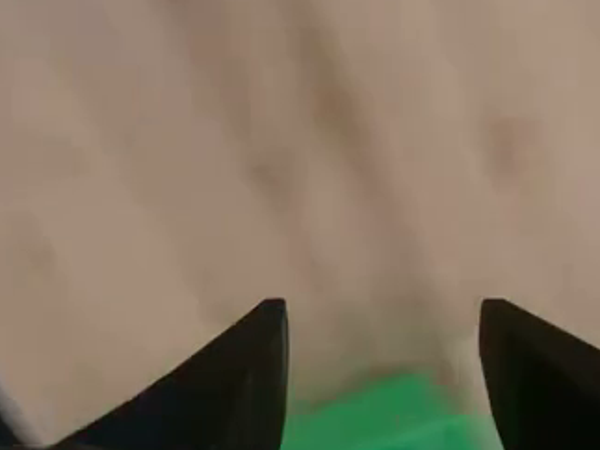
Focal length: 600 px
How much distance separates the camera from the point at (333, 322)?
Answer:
10.4 inches.
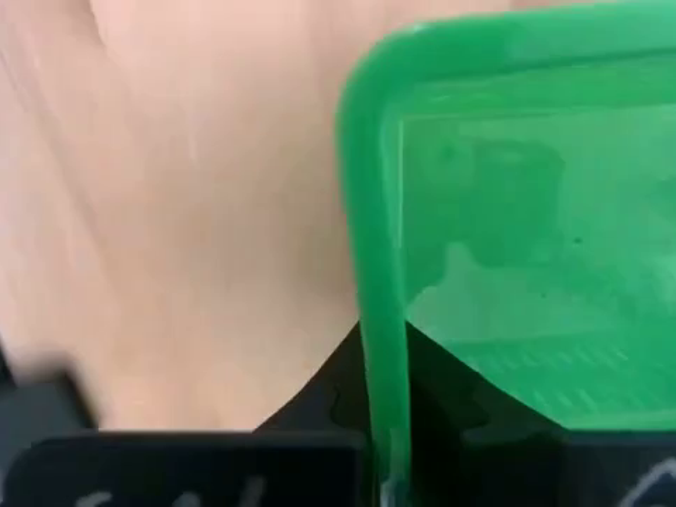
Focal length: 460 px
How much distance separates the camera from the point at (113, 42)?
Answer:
3.9 inches.
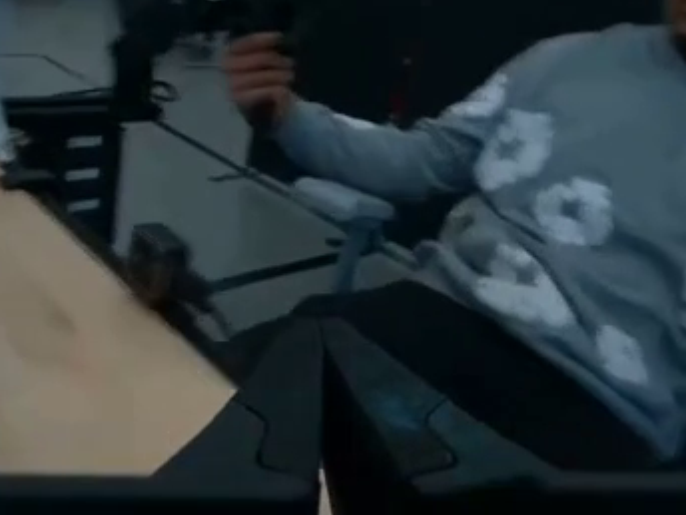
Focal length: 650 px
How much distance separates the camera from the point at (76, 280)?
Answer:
19.5 inches.
